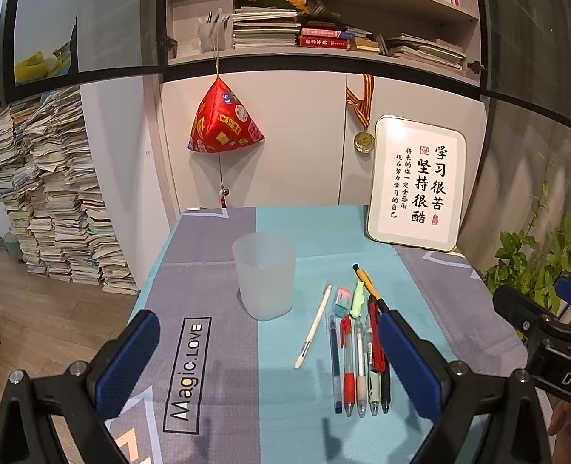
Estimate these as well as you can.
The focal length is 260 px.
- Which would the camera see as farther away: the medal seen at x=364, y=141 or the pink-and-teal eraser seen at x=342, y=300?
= medal
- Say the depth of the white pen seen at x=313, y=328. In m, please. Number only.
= 0.315
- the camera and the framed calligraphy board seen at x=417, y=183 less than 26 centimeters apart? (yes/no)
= No.
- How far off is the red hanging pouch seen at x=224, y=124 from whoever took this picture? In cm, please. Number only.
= 54.6
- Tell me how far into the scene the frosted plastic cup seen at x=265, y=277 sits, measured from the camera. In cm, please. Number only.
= 28.4
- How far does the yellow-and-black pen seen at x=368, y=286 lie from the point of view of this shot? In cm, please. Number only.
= 37.2
